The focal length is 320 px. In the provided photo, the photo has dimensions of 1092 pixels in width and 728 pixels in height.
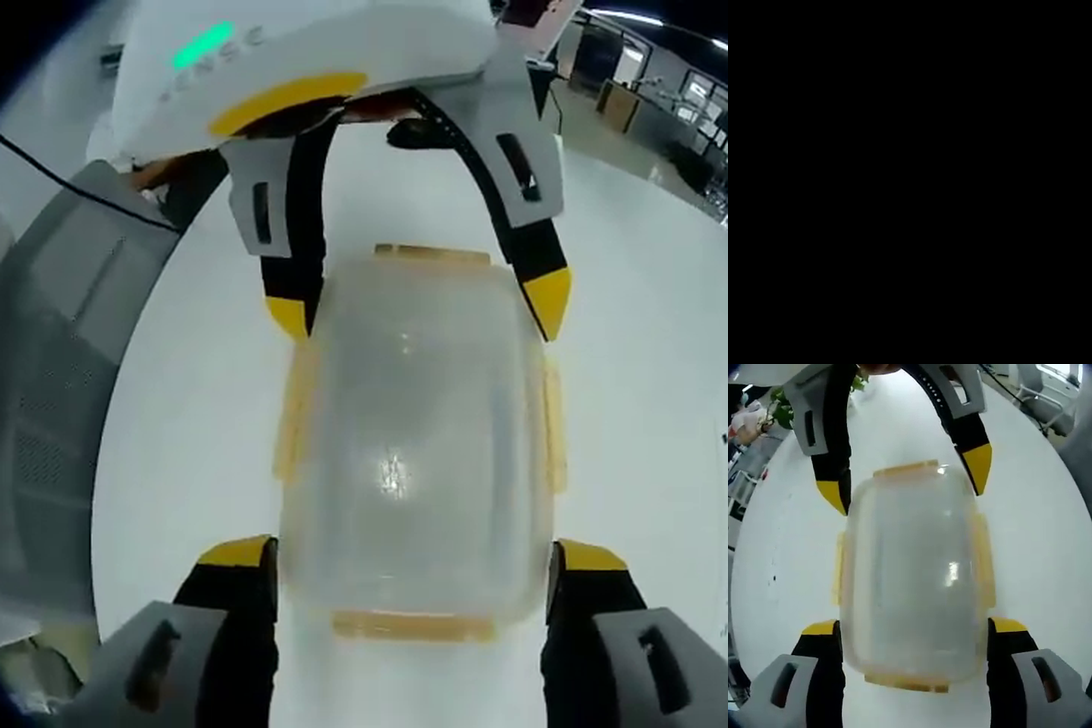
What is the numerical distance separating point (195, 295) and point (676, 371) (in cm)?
45.3

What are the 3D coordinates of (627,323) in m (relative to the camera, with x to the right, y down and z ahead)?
(0.232, -0.042, 0.214)

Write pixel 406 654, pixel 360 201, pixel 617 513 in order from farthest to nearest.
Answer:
pixel 360 201, pixel 617 513, pixel 406 654

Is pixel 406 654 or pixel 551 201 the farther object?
pixel 406 654

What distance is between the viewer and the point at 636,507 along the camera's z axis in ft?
0.484

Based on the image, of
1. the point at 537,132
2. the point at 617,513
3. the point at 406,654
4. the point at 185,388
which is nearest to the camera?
the point at 537,132

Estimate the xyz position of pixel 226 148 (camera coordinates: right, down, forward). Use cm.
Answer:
(-5.4, -8.1, 9.2)

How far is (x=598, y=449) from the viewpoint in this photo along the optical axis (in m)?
0.171

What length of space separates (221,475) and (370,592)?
0.121 meters

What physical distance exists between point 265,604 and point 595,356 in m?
0.260

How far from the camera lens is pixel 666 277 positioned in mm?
238

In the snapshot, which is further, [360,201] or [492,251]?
[360,201]

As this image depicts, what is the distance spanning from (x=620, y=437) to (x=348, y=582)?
0.679 feet

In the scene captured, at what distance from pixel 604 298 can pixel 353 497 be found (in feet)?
0.882

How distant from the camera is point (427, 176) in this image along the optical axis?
1.045 ft

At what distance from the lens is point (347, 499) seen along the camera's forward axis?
0.154m

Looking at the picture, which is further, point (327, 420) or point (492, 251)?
point (492, 251)

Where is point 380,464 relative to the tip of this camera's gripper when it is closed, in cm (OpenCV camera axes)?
(-2.0, -1.2, 3.9)

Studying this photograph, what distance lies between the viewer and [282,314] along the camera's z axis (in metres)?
0.159

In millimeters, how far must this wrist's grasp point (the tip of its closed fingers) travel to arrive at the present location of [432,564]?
38

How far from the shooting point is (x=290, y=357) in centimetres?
22.5

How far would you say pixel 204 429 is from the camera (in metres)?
0.206

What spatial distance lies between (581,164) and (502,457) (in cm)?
50.2

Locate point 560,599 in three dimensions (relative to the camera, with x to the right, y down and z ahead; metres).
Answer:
(0.051, 0.064, 0.057)

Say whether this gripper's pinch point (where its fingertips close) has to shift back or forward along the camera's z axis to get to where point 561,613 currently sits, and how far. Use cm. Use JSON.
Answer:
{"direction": "back", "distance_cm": 6.9}

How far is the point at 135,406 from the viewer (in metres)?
0.221

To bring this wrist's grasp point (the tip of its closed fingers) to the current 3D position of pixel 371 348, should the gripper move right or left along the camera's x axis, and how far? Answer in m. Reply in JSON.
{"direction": "left", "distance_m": 0.023}
